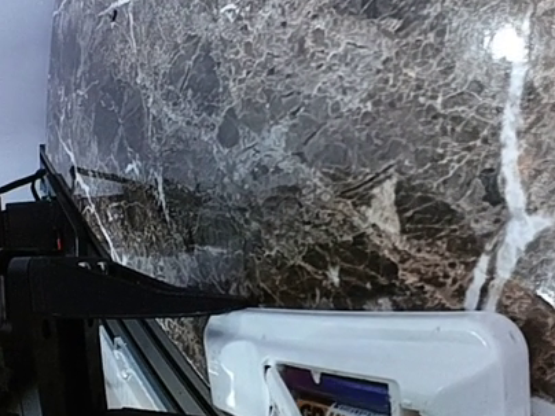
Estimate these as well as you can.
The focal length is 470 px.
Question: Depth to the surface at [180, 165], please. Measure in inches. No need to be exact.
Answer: 9 in, roughly.

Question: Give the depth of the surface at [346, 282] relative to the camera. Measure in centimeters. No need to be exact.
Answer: The camera is 14 cm from the surface at [346, 282].

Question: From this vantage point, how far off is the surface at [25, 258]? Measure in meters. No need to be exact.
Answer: Around 0.15 m.

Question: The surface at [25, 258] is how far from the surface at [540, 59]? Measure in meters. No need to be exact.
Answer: 0.17 m

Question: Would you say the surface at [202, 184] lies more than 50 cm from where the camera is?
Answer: No

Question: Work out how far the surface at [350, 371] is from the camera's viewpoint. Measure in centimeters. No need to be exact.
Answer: About 11 cm from the camera.

